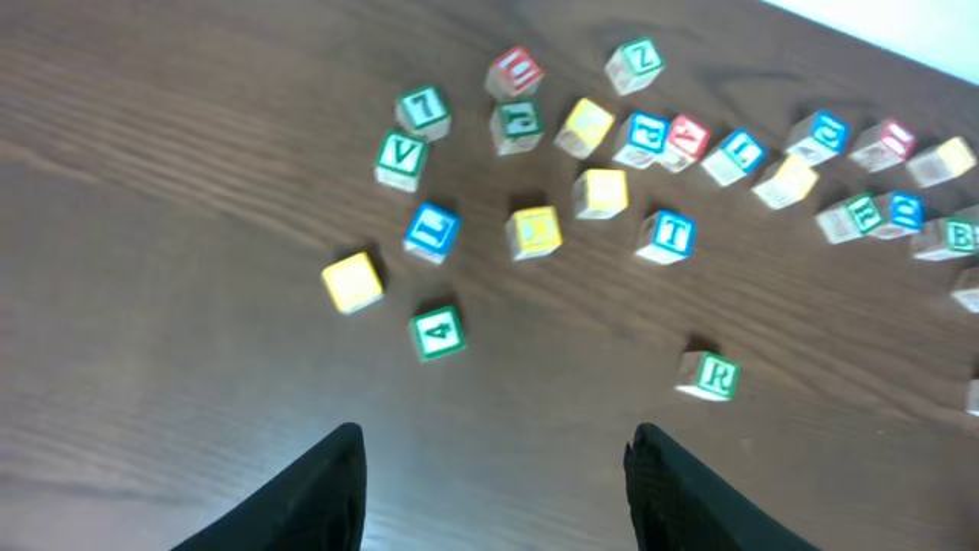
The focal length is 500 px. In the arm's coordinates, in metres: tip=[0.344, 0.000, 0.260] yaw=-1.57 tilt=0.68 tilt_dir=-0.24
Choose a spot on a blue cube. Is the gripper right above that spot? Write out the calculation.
Blue cube: pixel (433, 228)
Spot straight below the gripper: (417, 395)
Error right in the picture: about 0.005 m
Error up in the picture: about 0.114 m
Picture right, in the arm's axes = (cos(yaw), sin(yaw)) = (cos(-1.57), sin(-1.57)) = (0.001, -1.000)
Picture up, in the arm's axes = (-sin(yaw), cos(yaw)) = (1.000, 0.001)
Move = error right * picture right + error up * picture up = 0.005 * (0.001, -1.000) + 0.114 * (1.000, 0.001) = (0.114, -0.005) m
Goal = tip + move = (0.344, 0.000) + (0.114, -0.005) = (0.458, -0.005) m
Length of the move = sqrt(0.114^2 + (-0.005)^2) = 0.114 m
Lined up (within 0.02 m)? 0.114 >= 0.02, so no
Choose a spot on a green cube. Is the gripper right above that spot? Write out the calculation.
Green cube: pixel (436, 328)
Spot straight below the gripper: (417, 395)
Error right in the picture: about 0.009 m
Error up in the picture: about 0.045 m
Picture right, in the arm's axes = (cos(yaw), sin(yaw)) = (cos(-1.57), sin(-1.57)) = (0.001, -1.000)
Picture up, in the arm's axes = (-sin(yaw), cos(yaw)) = (1.000, 0.001)
Move = error right * picture right + error up * picture up = 0.009 * (0.001, -1.000) + 0.045 * (1.000, 0.001) = (0.045, -0.009) m
Goal = tip + move = (0.344, 0.000) + (0.045, -0.009) = (0.389, -0.009) m
Length of the move = sqrt(0.045^2 + (-0.009)^2) = 0.046 m
Lined up (within 0.02 m)? 0.046 >= 0.02, so no
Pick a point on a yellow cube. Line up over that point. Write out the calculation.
Yellow cube: pixel (352, 280)
Spot straight below the gripper: (417, 395)
Error right in the picture: about -0.047 m
Error up in the picture: about 0.075 m
Picture right, in the arm's axes = (cos(yaw), sin(yaw)) = (cos(-1.57), sin(-1.57)) = (0.001, -1.000)
Picture up, in the arm's axes = (-sin(yaw), cos(yaw)) = (1.000, 0.001)
Move = error right * picture right + error up * picture up = -0.047 * (0.001, -1.000) + 0.075 * (1.000, 0.001) = (0.075, 0.047) m
Goal = tip + move = (0.344, 0.000) + (0.075, 0.047) = (0.419, 0.047) m
Length of the move = sqrt(0.075^2 + 0.047^2) = 0.089 m
Lined up before moving (within 0.02 m)? 0.089 >= 0.02, so no
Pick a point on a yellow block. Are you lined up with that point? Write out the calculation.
Yellow block: pixel (589, 121)
Spot straight below the gripper: (417, 395)
Error right in the picture: about 0.120 m
Error up in the picture: about 0.206 m
Picture right, in the arm's axes = (cos(yaw), sin(yaw)) = (cos(-1.57), sin(-1.57)) = (0.001, -1.000)
Picture up, in the arm's axes = (-sin(yaw), cos(yaw)) = (1.000, 0.001)
Move = error right * picture right + error up * picture up = 0.120 * (0.001, -1.000) + 0.206 * (1.000, 0.001) = (0.206, -0.120) m
Goal = tip + move = (0.344, 0.000) + (0.206, -0.120) = (0.550, -0.120) m
Length of the move = sqrt(0.206^2 + (-0.120)^2) = 0.238 m
Lined up (within 0.02 m)? 0.238 >= 0.02, so no
